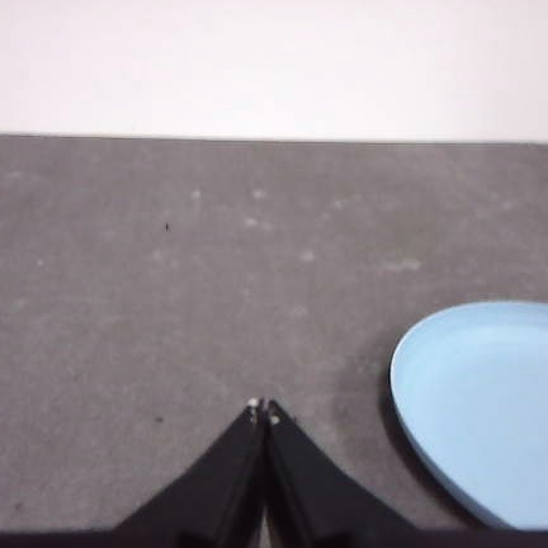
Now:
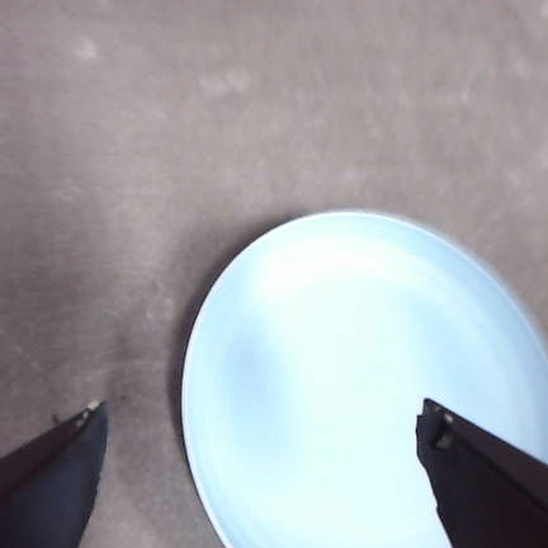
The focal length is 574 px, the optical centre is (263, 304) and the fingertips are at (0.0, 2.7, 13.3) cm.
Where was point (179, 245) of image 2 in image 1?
[378, 338]
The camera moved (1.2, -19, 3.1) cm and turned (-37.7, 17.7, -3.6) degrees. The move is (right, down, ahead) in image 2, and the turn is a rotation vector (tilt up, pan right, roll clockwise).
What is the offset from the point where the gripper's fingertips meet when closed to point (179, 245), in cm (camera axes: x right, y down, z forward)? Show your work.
In image 1: (378, 338)
Lens distortion: small
With the camera's turn undone = (378, 338) rotated by (37.7, -17.7, 3.6) degrees = (208, -85)
Shift in y = -85 - 245 = -330 px
Pixels from centre = -85 - 304 = -389 px
Depth = (focal length · move down - pixels from centre · move ahead) / shift = (574 · (-19) - (-389) · 3.1) / (-330) = (-10906 - (-1205.9)) / (-330) = -9700.1 / (-330) = 29.4 cm
Right of the camera = (x - centre x) · depth / focal length = (179 - 263) · 29.4 / 574 = -4.3 cm
Down from the camera = (y - centre y) · depth / focal length = (245 - 304) · 29.4 / 574 = -3.0 cm
From the fingertips = (right, down, depth) - fingertips = (-4.3, -3.0, 29.4) - (0.0, 2.7, 13.3) = (-4.3, -5.7, 16.1) cm
Is that point where the fingertips would close? no
